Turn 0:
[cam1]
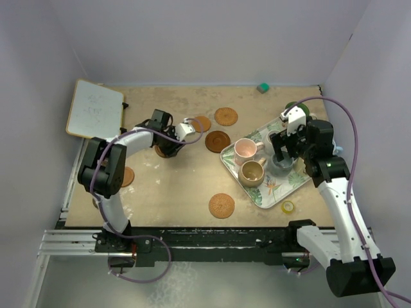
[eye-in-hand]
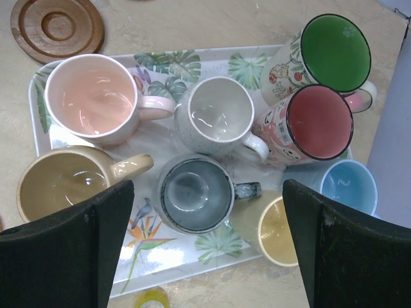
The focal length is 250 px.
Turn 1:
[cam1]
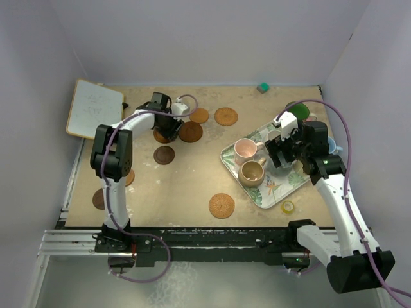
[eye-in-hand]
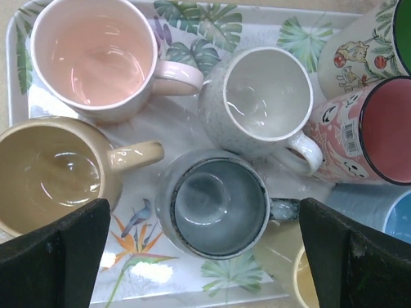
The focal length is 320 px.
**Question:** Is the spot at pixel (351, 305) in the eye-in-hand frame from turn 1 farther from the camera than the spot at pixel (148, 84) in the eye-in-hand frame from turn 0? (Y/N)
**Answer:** N

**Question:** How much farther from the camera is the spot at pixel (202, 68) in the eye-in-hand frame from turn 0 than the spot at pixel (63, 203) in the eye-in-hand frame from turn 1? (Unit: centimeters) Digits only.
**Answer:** 9.4

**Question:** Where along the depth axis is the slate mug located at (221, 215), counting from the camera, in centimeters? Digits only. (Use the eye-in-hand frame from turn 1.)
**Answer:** 32.4

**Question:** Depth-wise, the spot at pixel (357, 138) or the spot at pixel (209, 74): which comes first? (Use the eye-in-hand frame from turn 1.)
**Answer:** spot at pixel (357, 138)

